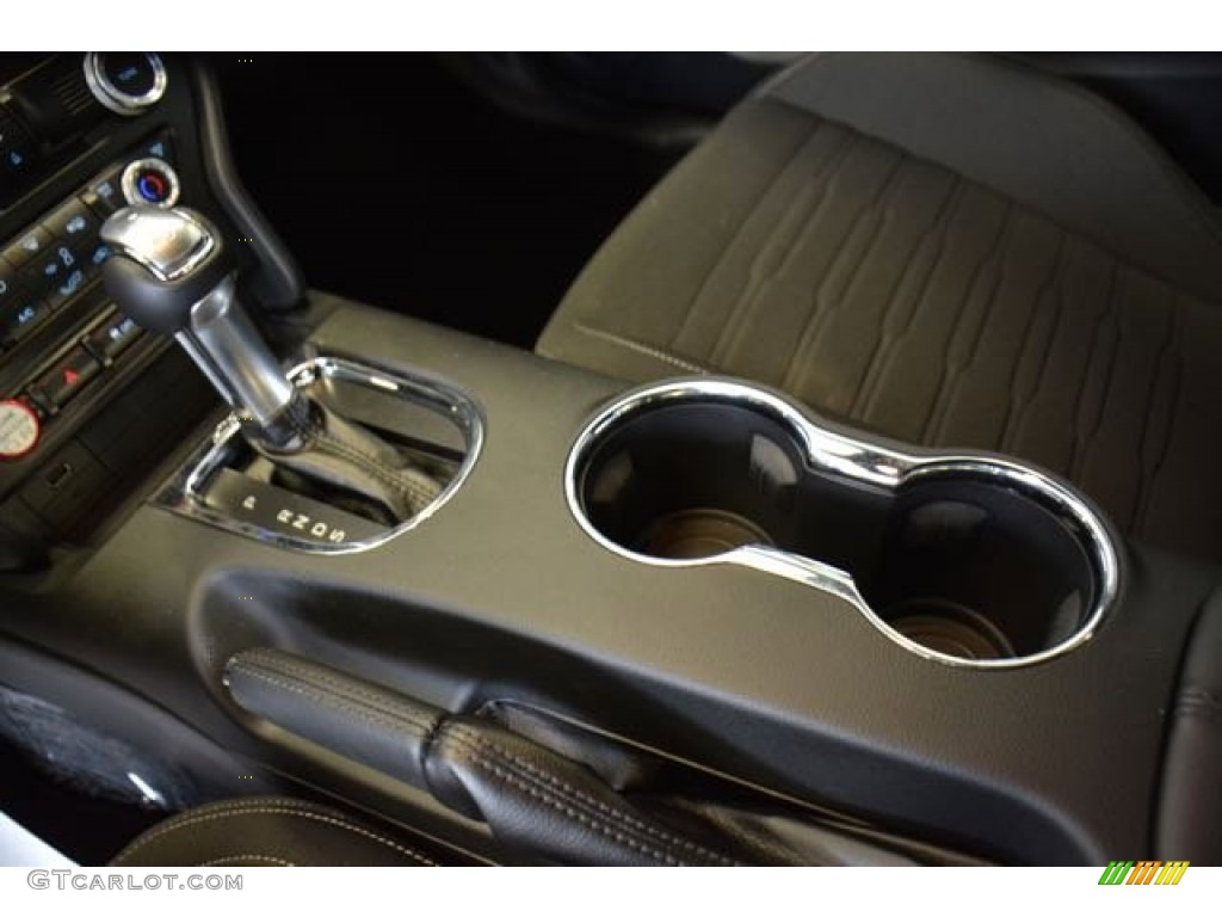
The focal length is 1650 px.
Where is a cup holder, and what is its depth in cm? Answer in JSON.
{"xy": [850, 521], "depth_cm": 62.1}
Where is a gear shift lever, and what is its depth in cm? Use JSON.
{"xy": [241, 362], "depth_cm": 59.8}
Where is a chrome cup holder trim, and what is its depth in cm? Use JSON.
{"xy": [858, 469], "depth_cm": 60.5}
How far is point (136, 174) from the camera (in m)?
0.655
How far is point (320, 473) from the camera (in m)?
0.633
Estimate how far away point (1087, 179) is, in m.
0.816
